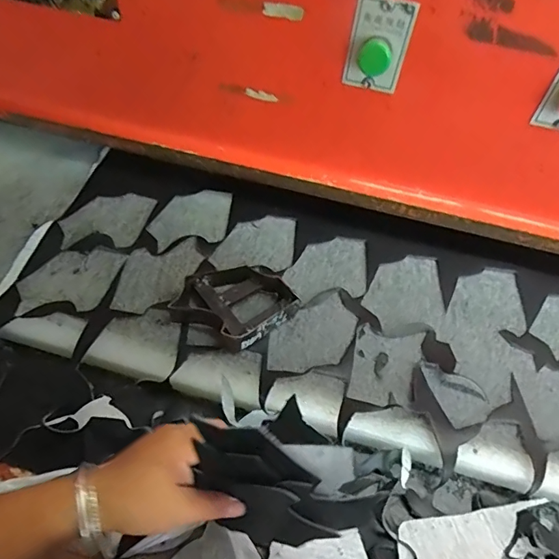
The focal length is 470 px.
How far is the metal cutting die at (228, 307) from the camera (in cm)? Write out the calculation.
Endpoints: (167, 307), (299, 307)
Real span: about 16.3 cm
Span in the image = 299 - 167 = 132 px
Distance from the camera = focal length * real span / span in the image = 470 * 16.3 / 132 = 58.0 cm
